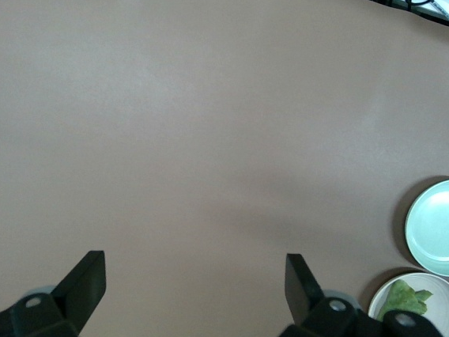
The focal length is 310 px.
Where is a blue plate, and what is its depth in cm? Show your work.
Pixel: (436, 216)
Edge pixels: (435, 184), (435, 273)
Size in pixels = 273 - 184 = 89 px
True size ~ 17.7 cm
Depth = focal length * true size / size in pixels = 310 * 17.7 / 89 = 61.7 cm
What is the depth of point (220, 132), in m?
0.606
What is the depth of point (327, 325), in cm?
9.5
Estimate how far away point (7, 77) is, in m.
0.592
